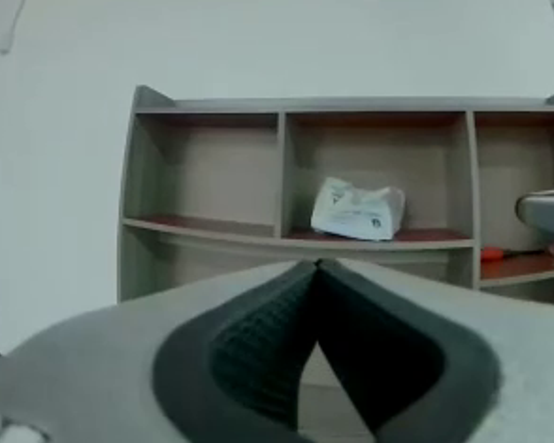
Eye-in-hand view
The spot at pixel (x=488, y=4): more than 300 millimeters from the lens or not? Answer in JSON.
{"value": true}
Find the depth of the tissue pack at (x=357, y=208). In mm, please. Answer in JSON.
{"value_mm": 448}
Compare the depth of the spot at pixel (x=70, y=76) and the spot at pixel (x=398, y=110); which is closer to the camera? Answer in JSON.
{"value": "spot at pixel (x=398, y=110)"}
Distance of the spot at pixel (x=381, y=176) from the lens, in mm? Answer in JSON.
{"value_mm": 529}
